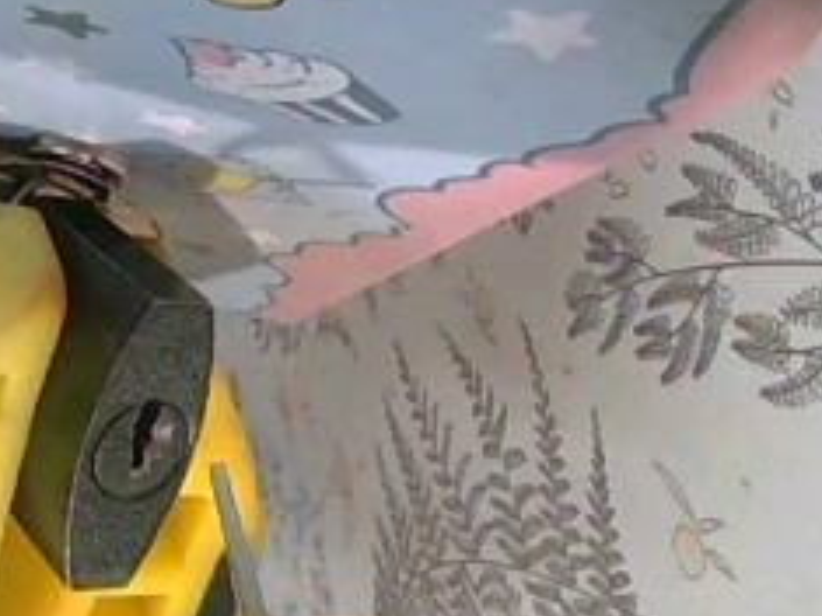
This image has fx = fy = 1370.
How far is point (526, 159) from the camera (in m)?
0.111
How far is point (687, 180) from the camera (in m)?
0.189
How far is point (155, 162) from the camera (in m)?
0.136
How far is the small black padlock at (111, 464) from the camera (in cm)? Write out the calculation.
Real span: about 3.6 cm
Edge pixels: (106, 591), (123, 231)
Span in pixels = sqrt((123 - 106)^2 + (591 - 231)^2) = 360 px
Distance from the camera = focal length * real span / span in pixels = 1370 * 3.6 / 360 = 13.7 cm
